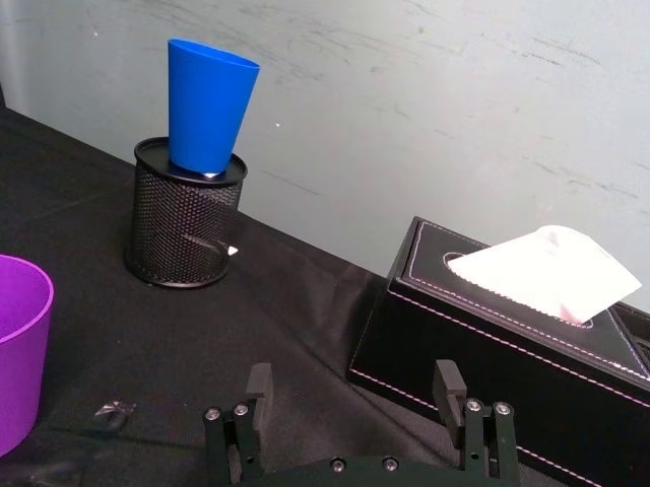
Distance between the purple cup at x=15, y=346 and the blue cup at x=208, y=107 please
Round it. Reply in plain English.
18 centimeters or so.
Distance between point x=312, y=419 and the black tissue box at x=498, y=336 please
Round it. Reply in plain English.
13 centimeters or so.
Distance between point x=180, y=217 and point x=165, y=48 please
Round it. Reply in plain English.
57 centimeters or so.
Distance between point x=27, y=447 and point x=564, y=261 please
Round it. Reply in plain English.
33 centimeters or so.
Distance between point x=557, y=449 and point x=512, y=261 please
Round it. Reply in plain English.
13 centimeters or so.
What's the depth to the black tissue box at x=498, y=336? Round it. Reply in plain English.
Estimated at 24 centimeters.
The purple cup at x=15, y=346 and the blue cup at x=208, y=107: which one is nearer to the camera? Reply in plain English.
the purple cup
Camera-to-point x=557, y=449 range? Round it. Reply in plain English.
Close to 26 centimeters.
